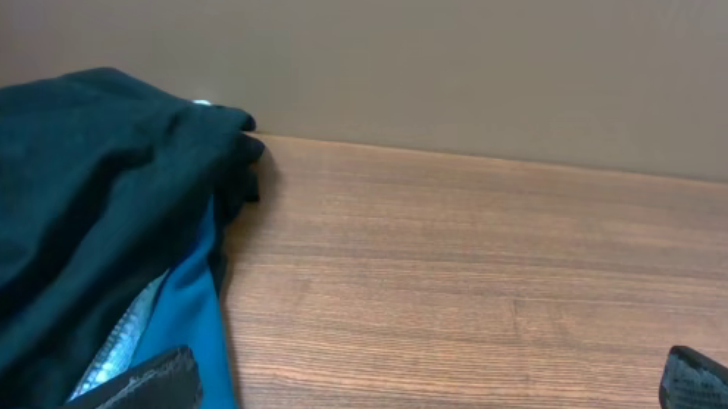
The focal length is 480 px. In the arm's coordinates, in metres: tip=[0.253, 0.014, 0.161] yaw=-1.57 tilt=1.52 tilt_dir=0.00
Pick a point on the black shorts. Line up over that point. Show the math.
Black shorts: pixel (65, 215)
Where the gripper would land: below the image
Error right in the image ≈ -0.211 m
Error up in the image ≈ 0.174 m
Image right, in the arm's axes = (cos(yaw), sin(yaw)) = (cos(-1.57), sin(-1.57)) = (0.001, -1.000)
Image up, in the arm's axes = (-sin(yaw), cos(yaw)) = (1.000, 0.001)
Move = error right × image right + error up × image up = -0.211 × (0.001, -1.000) + 0.174 × (1.000, 0.001) = (0.174, 0.211) m
Goal = tip + move = (0.253, 0.014) + (0.174, 0.211) = (0.427, 0.225) m
Distance to move = √(0.174² + 0.211²) = 0.273 m
Already lined up (within 0.02 m)? 0.273 ≥ 0.02, so no
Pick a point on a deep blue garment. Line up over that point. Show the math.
Deep blue garment: pixel (199, 333)
Where the gripper would land: below the image
Error right in the image ≈ -0.129 m
Error up in the image ≈ 0.151 m
Image right, in the arm's axes = (cos(yaw), sin(yaw)) = (cos(-1.57), sin(-1.57)) = (0.001, -1.000)
Image up, in the arm's axes = (-sin(yaw), cos(yaw)) = (1.000, 0.001)
Move = error right × image right + error up × image up = -0.129 × (0.001, -1.000) + 0.151 × (1.000, 0.001) = (0.151, 0.129) m
Goal = tip + move = (0.253, 0.014) + (0.151, 0.129) = (0.404, 0.143) m
Distance to move = √(0.151² + 0.129²) = 0.199 m
Already lined up (within 0.02 m)? 0.199 ≥ 0.02, so no
